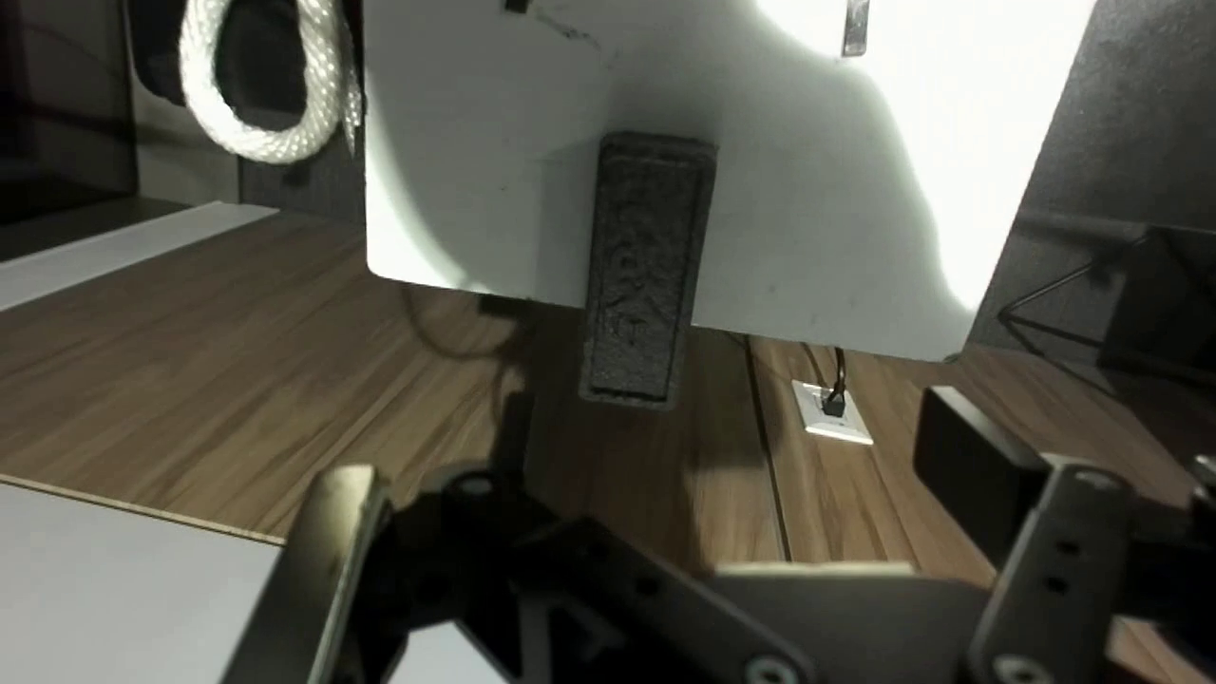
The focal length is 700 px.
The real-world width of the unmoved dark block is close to 5.1 cm.
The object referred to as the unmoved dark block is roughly 13.2 cm long.
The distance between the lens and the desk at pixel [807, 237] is 32.4 cm.
